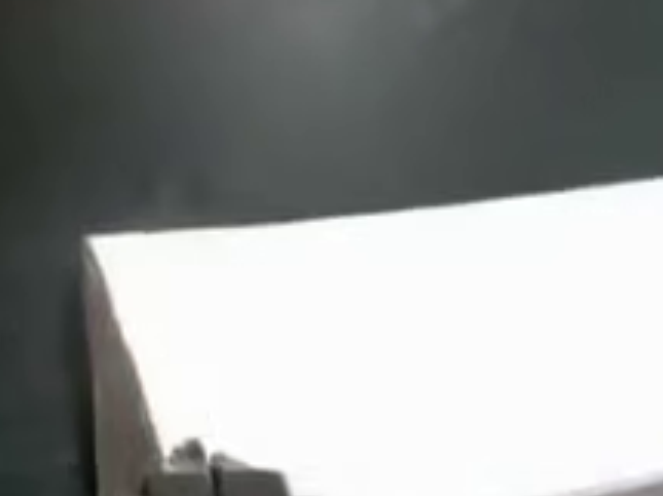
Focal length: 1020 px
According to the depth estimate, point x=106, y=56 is 0.423 m from the camera.
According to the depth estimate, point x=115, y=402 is 0.275 m from the camera.
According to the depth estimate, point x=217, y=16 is 0.456 m from the camera.
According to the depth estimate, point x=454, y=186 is 0.378 m from the camera.
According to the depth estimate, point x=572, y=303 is 0.307 m from the camera.
